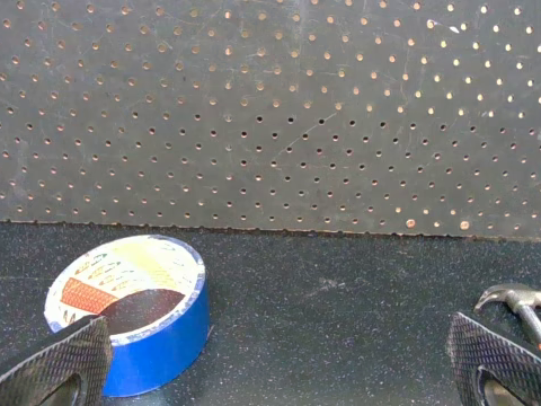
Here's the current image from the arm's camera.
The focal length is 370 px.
If I tell you to grab whichever is farther right in the image, which do you take, the tape roll located at (130, 310) or the hammer located at (525, 305)? the hammer
Would the hammer located at (525, 305) have to shift left in the image to move horizontally toward the tape roll located at (130, 310)? yes
